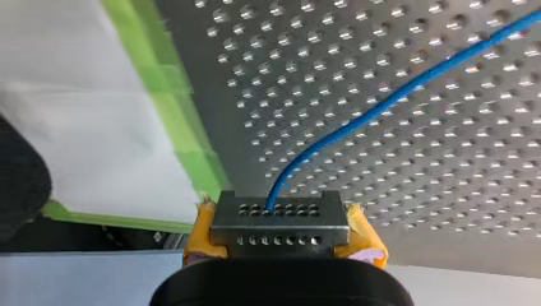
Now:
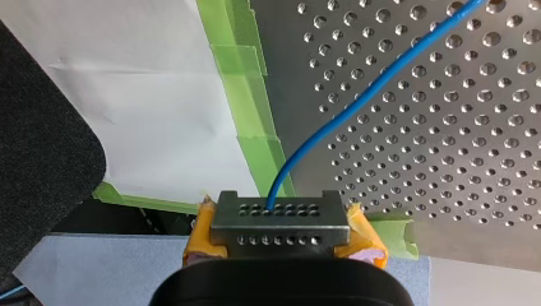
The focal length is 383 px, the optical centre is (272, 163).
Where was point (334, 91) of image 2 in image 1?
[256, 107]
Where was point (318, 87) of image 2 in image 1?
[240, 105]
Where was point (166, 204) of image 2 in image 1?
[115, 219]
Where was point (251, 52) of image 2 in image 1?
[175, 72]
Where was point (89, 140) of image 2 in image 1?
[33, 158]
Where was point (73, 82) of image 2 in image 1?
[9, 101]
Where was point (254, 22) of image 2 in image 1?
[171, 43]
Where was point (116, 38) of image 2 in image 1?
[44, 59]
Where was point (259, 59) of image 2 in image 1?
[182, 78]
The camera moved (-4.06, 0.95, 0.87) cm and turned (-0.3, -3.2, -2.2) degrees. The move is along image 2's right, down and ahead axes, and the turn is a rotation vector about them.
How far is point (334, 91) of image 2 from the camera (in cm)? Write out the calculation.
Same point in image 1: (256, 107)
Lens distortion: small
Without the rotation = (256, 107) rotated by (0.3, 3.2, 2.2) degrees = (280, 105)
Shift in x = 280 − 334 = -54 px
Pixels from centre = 280 − 272 = 8 px
Depth = (focal length × move right − pixels from centre × move ahead) ÷ shift = (383 × (-4.06) − 8 × 0.87) ÷ (-54) = (-1554.98 − 6.96) ÷ (-54) = -1561.94 ÷ (-54) = 28.9 cm
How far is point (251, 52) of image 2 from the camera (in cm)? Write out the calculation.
Same point in image 1: (175, 72)
Lens distortion: small
Without the rotation = (175, 72) rotated by (0.3, 3.2, 2.2) degrees = (201, 68)
Shift in x = 201 − 251 = -50 px
Pixels from centre = 201 − 272 = -71 px
Depth = (focal length × move right − pixels from centre × move ahead) ÷ shift = (383 × (-4.06) − (-71) × 0.87) ÷ (-50) = (-1554.98 − (-61.77)) ÷ (-50) = -1493.21 ÷ (-50) = 29.9 cm
